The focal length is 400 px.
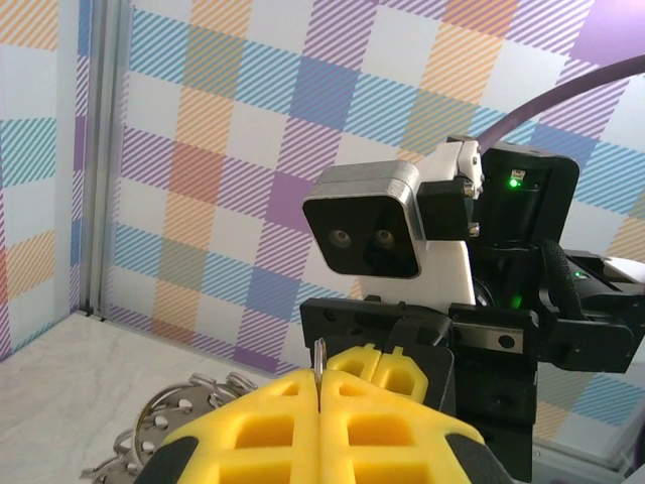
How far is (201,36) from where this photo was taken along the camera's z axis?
59.1cm

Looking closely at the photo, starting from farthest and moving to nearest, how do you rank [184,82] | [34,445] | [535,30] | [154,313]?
[154,313] > [184,82] > [535,30] > [34,445]

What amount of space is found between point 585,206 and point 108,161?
2.495ft

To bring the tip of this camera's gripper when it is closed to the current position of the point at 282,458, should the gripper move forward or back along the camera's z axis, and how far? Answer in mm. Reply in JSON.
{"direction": "back", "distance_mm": 34}

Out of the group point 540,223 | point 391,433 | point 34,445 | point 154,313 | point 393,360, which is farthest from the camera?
point 154,313

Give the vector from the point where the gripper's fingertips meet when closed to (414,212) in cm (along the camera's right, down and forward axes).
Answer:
(3.4, -4.6, 4.8)

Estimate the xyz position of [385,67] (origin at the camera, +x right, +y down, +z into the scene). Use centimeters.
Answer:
(9.8, -25.3, 56.5)

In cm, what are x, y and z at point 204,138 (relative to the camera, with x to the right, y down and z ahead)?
(-18.4, -17.0, 64.3)

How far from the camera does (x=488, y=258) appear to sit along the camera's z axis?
220 millimetres

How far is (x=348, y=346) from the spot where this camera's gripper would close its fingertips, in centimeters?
6.8

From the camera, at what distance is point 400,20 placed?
542 mm

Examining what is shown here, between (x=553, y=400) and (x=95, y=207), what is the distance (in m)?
0.88

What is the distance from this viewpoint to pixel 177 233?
708 millimetres

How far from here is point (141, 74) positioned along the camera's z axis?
62.3cm

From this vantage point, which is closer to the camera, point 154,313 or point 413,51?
point 413,51

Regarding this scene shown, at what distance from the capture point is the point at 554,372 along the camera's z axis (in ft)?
2.22

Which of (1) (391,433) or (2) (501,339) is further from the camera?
(2) (501,339)

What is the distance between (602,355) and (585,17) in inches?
19.45

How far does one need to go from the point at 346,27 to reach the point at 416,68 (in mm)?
115

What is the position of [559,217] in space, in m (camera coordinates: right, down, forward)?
(0.137, -0.015, 0.222)

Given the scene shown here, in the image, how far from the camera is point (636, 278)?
251 mm

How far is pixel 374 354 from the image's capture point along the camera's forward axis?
150 millimetres

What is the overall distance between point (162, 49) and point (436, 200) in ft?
2.01

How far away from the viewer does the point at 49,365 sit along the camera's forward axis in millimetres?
590

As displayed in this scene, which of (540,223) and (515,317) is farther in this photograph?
(540,223)

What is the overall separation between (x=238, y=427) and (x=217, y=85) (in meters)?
0.62

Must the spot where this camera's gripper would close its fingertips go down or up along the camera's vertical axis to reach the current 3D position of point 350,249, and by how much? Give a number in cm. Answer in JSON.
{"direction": "up", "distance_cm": 3.3}
